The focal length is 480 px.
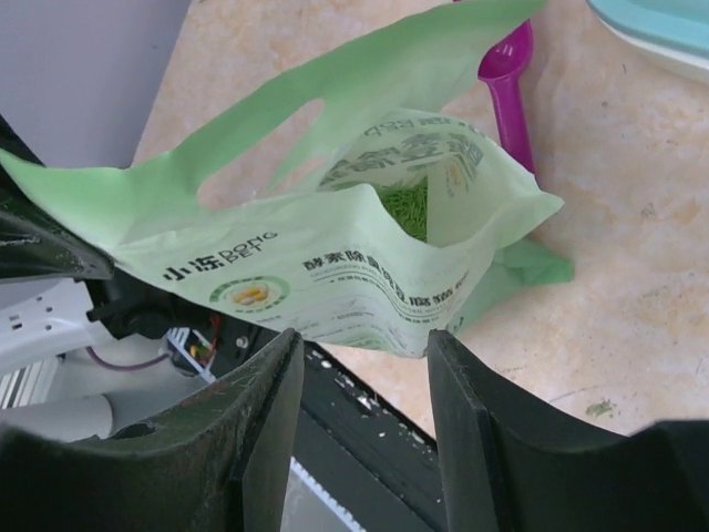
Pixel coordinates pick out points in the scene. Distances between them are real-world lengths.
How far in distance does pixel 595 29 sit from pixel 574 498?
0.44 metres

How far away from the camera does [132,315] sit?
0.50m

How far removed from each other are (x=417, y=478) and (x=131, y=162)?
25.97 inches

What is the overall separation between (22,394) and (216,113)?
63.6 centimetres

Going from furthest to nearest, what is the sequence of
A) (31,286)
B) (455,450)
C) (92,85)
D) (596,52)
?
(31,286)
(92,85)
(596,52)
(455,450)

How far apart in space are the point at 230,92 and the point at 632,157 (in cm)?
48.2

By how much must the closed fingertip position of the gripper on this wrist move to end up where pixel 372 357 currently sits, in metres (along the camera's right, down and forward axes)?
(0.015, 0.072, 0.340)

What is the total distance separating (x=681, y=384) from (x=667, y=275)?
8.2cm

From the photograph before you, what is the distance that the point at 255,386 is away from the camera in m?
0.10

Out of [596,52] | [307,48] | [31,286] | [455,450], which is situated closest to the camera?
[455,450]

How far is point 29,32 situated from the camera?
2.022 ft

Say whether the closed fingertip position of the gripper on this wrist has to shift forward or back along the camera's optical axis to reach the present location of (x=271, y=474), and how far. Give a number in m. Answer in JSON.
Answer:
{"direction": "back", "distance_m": 0.046}

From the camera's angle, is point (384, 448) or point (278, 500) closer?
point (278, 500)

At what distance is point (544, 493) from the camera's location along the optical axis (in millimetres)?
52

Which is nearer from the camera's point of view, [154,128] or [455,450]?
[455,450]

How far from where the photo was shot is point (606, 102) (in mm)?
380

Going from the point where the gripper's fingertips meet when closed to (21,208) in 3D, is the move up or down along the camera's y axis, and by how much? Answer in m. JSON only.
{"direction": "up", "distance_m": 0.048}

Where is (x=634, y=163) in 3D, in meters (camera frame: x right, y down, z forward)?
(0.222, -0.081, 0.367)

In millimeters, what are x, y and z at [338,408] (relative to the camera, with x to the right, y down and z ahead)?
(-16, 150, 506)

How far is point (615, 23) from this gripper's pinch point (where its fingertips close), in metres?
0.27

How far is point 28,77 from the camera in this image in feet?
2.10

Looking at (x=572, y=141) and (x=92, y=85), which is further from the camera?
(x=92, y=85)

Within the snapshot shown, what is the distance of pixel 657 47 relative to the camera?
28.1 cm

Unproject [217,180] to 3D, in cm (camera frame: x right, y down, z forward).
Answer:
(-17.7, -11.2, 63.4)

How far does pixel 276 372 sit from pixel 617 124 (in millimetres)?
379

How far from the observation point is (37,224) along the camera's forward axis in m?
0.23

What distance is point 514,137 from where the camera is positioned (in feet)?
1.27
